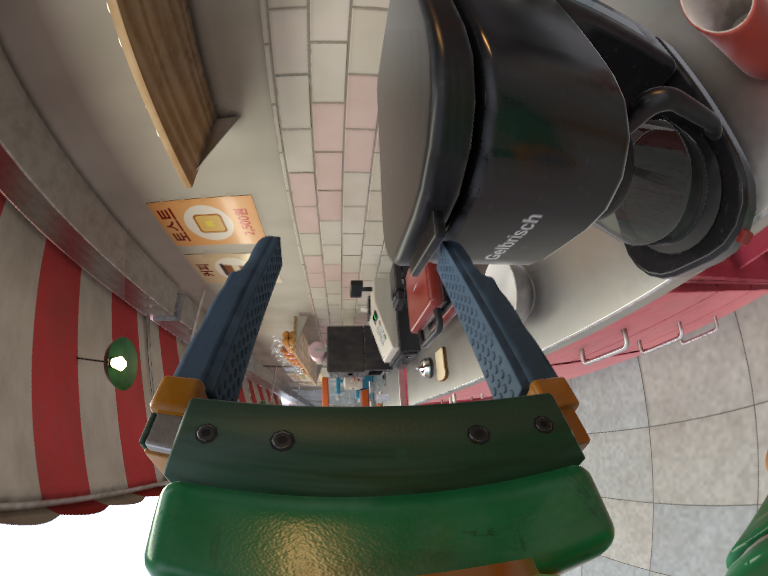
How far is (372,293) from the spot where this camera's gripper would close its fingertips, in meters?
1.463

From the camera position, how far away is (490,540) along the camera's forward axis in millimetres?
39

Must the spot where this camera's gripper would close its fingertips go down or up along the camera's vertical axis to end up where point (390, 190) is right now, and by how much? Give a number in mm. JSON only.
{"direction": "up", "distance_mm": 50}

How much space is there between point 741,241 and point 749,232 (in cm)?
1.3

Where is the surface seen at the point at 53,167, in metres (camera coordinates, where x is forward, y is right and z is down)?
(0.706, -1.201, -0.438)

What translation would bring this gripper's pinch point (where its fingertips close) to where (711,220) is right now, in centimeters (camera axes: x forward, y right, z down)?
(1.7, 30.1, -4.1)

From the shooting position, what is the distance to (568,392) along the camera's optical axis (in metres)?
0.078

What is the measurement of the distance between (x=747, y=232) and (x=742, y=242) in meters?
0.011

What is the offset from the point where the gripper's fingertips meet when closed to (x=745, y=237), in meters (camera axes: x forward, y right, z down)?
(-0.008, 0.325, -0.026)

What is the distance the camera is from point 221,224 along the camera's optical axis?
1.326m

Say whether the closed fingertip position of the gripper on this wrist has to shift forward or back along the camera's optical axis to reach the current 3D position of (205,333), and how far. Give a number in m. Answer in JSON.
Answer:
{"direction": "back", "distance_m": 0.076}

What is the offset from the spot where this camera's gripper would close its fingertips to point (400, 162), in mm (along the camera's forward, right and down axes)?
(18, 22, -56)

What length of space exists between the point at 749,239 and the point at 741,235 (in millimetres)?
18

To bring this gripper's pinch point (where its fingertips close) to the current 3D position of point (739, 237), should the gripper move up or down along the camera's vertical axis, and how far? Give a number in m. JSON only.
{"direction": "up", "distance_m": 0.025}

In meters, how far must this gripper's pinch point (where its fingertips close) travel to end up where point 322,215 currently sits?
1.232

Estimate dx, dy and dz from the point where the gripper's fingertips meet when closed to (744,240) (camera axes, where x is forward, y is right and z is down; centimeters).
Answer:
(-0.7, 32.6, -2.3)

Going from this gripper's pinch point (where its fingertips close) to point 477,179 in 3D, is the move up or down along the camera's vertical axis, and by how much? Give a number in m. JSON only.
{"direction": "up", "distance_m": 0.030}

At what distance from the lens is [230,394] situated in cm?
8.3

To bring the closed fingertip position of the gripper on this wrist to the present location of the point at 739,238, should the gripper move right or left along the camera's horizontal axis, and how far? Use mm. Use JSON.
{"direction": "right", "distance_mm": 314}

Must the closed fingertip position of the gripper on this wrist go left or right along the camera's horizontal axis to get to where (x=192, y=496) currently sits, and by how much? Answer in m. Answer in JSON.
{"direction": "left", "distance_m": 0.019}
